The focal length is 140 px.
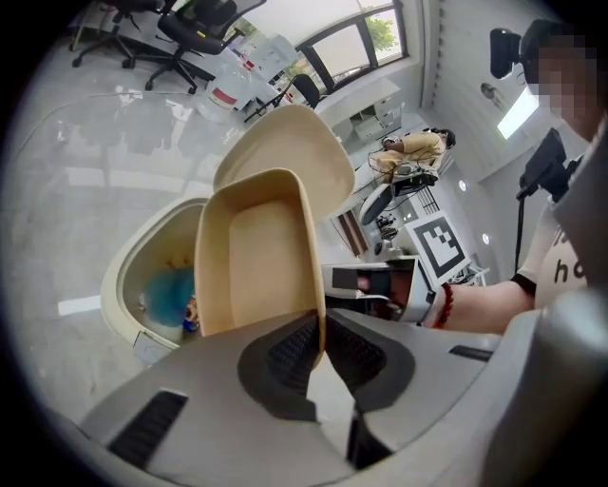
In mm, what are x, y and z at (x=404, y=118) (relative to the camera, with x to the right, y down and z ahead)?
(1958, -2546, 2154)

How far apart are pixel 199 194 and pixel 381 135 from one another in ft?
8.540

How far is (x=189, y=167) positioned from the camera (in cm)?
53.5

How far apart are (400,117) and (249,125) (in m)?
2.333

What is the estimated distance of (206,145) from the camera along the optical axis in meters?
0.659

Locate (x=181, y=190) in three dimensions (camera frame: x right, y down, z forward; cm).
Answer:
(-55.9, -21.0, 47.9)

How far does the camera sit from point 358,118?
1.652 meters

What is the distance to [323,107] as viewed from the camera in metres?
1.691

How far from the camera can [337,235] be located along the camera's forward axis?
209.8 cm

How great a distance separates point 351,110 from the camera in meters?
1.515

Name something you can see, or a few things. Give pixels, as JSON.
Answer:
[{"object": "container", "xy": [257, 257]}]

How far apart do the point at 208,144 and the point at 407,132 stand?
161.73 inches

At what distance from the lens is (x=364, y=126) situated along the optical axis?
179.7 centimetres

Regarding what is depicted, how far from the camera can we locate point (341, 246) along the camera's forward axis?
79.69 inches
